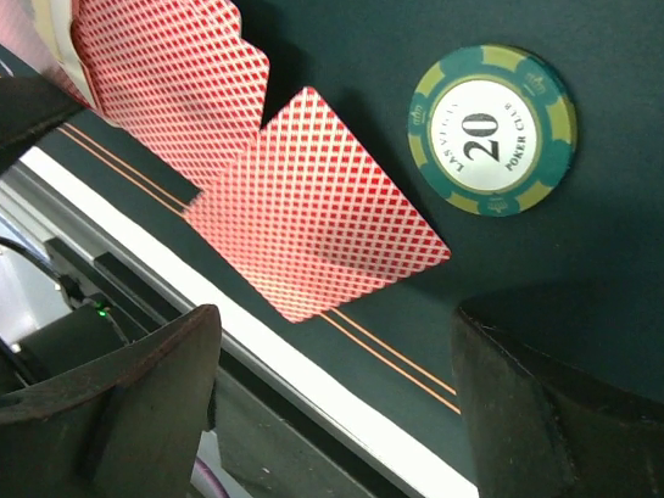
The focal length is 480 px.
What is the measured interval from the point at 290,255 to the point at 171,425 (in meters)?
0.078

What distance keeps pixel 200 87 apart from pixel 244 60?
2.2cm

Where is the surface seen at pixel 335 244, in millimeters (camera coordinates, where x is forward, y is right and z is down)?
(157, 1, -2)

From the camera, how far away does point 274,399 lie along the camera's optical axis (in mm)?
277

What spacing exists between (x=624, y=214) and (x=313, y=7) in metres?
0.095

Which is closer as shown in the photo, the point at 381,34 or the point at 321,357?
the point at 381,34

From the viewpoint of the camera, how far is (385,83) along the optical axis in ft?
0.420

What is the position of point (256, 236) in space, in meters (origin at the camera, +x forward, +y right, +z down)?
(0.176, -0.027, -0.004)

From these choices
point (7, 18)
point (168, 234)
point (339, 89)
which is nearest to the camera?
point (339, 89)

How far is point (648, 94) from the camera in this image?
9.0cm

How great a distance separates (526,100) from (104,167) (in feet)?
0.793

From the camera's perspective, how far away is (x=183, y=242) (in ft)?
0.824

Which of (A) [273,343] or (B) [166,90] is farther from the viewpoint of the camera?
(A) [273,343]

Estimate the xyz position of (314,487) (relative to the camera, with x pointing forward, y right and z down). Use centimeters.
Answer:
(28.3, -1.0, 14.3)

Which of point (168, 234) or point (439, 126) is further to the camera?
point (168, 234)

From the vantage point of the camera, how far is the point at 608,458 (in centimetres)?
6.1

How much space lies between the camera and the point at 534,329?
0.430ft

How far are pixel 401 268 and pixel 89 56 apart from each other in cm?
14.2

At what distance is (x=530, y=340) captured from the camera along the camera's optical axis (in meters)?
0.134

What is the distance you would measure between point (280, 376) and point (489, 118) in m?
0.188

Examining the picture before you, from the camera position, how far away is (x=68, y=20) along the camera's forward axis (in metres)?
0.172

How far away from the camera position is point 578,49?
0.095 metres

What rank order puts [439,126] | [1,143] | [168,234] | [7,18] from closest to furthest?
[439,126]
[1,143]
[7,18]
[168,234]
